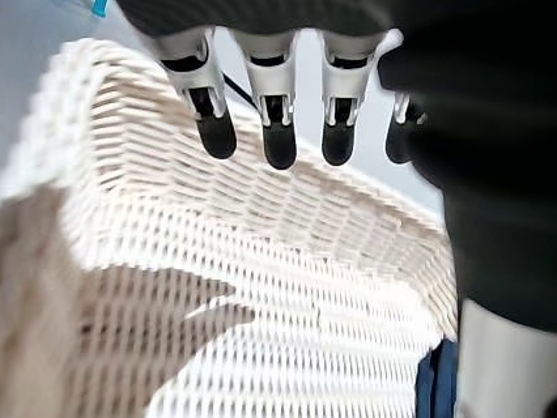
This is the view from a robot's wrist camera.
> Point (5, 209) is how far from the camera? Tell me briefly.
The distance from the camera to point (5, 209) is 0.11 m.
> I need to know: is point (67, 171) over 0.3 m from the camera?
no
> What is the distance between point (518, 320) and point (306, 235), measured point to point? Tell me briefly.
Straight-line distance, point (518, 320) to point (306, 235): 0.22 m.
> When you look at this picture and think about how far things are from the camera, which would you say is nearer, point (88, 143) or point (518, 320)? Tell me briefly.
Between point (518, 320) and point (88, 143), the nearer to the camera turns out to be point (518, 320).
